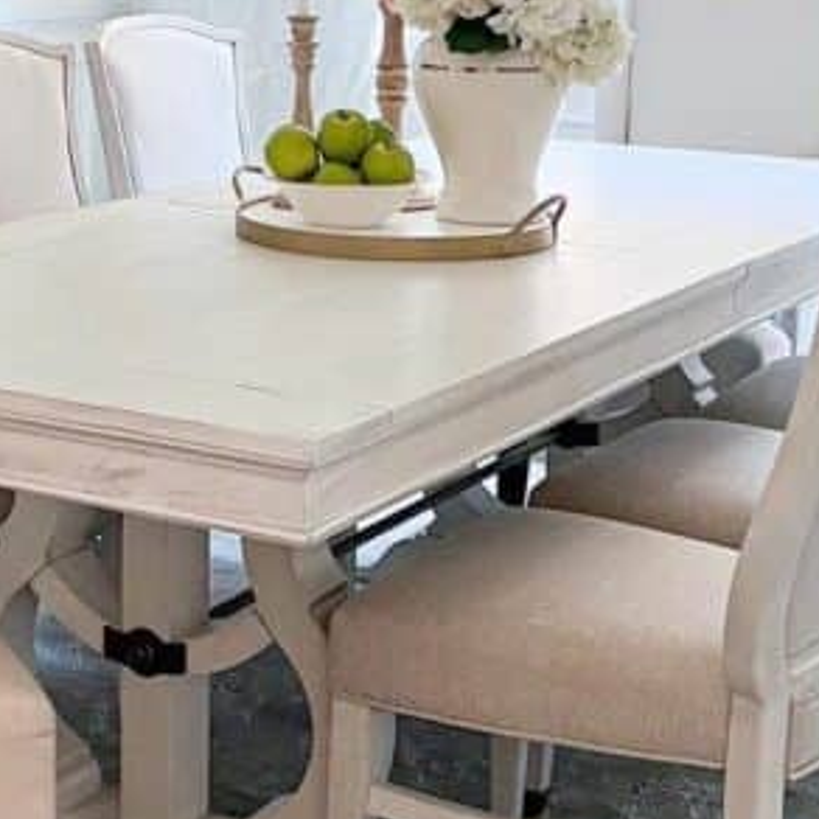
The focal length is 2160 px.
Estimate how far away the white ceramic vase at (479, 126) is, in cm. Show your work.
Opposite edges: (485, 56), (485, 228)
Real size: about 23.0 cm
Size in the image = 228 - 56 = 172 px
Depth = focal length * real size / size in the image = 2160 * 23.0 / 172 = 288.8 cm
